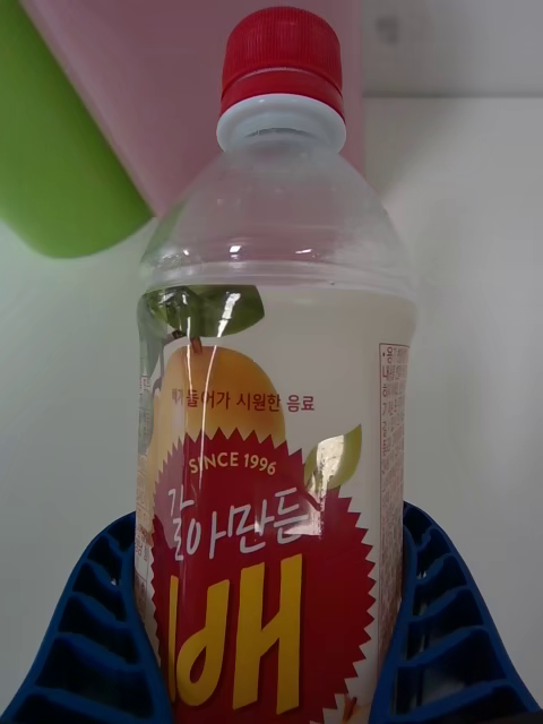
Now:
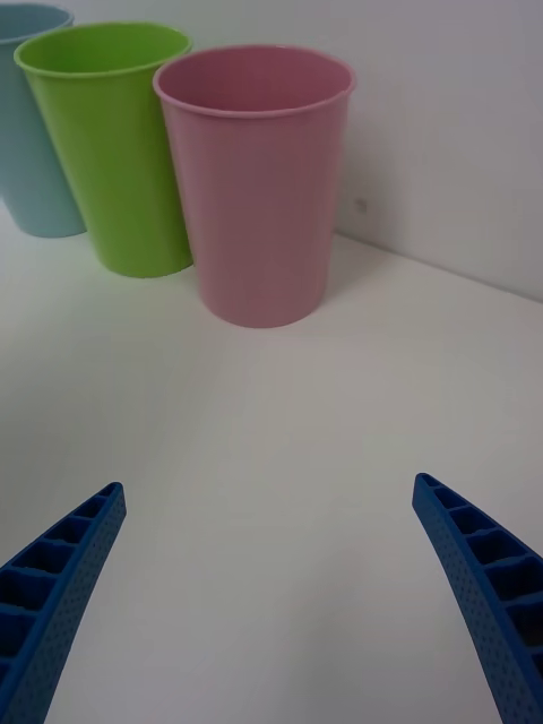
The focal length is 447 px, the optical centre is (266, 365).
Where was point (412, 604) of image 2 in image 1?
out of view
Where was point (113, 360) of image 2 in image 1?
[75, 402]
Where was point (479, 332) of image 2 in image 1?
out of view
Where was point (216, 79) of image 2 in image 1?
out of view
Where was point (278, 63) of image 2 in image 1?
out of view
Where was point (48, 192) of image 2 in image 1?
out of view
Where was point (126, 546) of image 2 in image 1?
out of view
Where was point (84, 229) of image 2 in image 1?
out of view
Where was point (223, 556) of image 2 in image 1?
out of view
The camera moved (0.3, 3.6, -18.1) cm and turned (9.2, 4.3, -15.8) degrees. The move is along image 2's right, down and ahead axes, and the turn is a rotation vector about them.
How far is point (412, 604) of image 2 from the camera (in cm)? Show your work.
In image 1: out of view, so can't triangulate
Depth by eye ~ 30.6 cm
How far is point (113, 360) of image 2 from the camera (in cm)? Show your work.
In image 1: (75, 402)
Lens distortion: small
Without the rotation = (75, 402) rotated by (-9.2, -4.3, 15.8) degrees = (17, 416)
Parallax in x = 17 - 113 = -96 px
Pixels from centre = 17 - 266 = -249 px
Depth = (focal length * move right - pixels from centre * move ahead) / parallax = (447 * 0.3 - (-249) * (-18.1)) / (-96) = (134.1 - 4506.9) / (-96) = -4372.8 / (-96) = 45.6 cm
